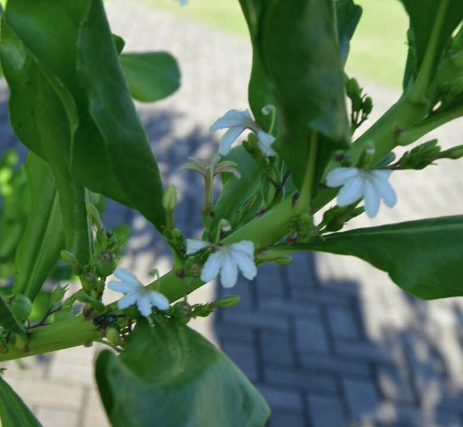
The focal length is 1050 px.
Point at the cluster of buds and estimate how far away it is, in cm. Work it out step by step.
Position in the image: (358, 104)
Opposite edges: (354, 78), (361, 124)
Size in the image = √((361 - 354)² + (124 - 78)²) = 47 px
True size ≈ 1.4 cm
Distance from the camera = focal length × true size / size in the image = 1050 × 1.4 / 47 = 31.3 cm
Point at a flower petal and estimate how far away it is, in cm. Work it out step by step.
Position in the image: (233, 120)
Opposite edges: (210, 126), (250, 116)
Size in the image = √((250 - 210)² + (126 - 116)²) = 41 px
True size ≈ 1.3 cm
Distance from the camera = focal length × true size / size in the image = 1050 × 1.3 / 41 = 33.3 cm
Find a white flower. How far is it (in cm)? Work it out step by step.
Position in the image: (225, 261)
Opposite edges: (186, 253), (257, 269)
Size in the image = √((257 - 186)² + (269 - 253)²) = 73 px
True size ≈ 2.0 cm
Distance from the camera = focal length × true size / size in the image = 1050 × 2.0 / 73 = 28.8 cm
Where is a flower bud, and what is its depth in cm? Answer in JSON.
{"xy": [94, 216], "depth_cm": 33.9}
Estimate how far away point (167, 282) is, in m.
0.312
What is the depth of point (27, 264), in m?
0.374
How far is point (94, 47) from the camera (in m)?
0.295
